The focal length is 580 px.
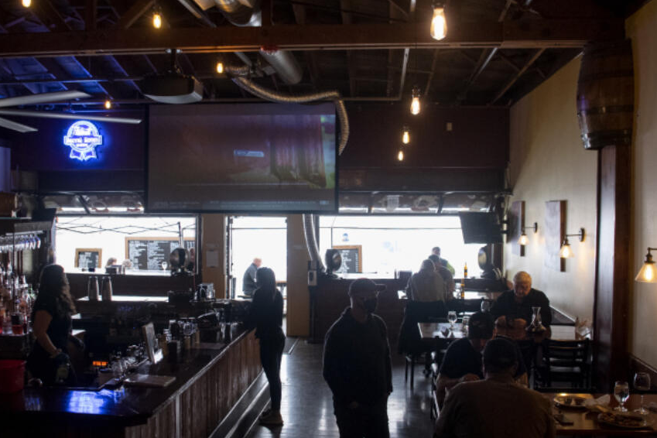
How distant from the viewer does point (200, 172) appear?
8.76 meters

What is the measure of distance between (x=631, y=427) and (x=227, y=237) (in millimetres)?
8617

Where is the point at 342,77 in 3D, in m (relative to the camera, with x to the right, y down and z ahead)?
(0.24, -2.48, 10.33)

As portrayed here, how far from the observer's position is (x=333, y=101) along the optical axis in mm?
8779

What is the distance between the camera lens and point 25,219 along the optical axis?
5.87 meters

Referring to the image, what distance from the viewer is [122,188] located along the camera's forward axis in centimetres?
1118

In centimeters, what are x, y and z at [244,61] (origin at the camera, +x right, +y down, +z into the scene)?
(-116, -219, 818)

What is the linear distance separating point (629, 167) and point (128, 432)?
4647mm

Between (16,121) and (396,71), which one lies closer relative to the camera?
(396,71)

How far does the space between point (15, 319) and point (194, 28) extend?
11.0ft

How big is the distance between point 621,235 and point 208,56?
23.2 feet

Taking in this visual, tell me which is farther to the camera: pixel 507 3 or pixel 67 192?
pixel 67 192

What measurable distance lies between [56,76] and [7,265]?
368 centimetres

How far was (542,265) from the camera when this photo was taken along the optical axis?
8274 mm

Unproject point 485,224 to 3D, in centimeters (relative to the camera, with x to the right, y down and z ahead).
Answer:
(280, 11, 1045)

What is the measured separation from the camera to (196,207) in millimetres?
8762

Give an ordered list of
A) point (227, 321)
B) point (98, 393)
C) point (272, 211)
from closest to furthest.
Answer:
point (98, 393), point (227, 321), point (272, 211)

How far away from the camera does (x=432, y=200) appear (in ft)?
35.0

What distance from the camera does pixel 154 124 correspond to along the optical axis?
8845 millimetres

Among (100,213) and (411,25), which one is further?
(100,213)

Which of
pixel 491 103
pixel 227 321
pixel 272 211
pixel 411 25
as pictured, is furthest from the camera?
pixel 491 103

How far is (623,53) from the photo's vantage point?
15.3 ft

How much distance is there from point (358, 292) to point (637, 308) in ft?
9.40
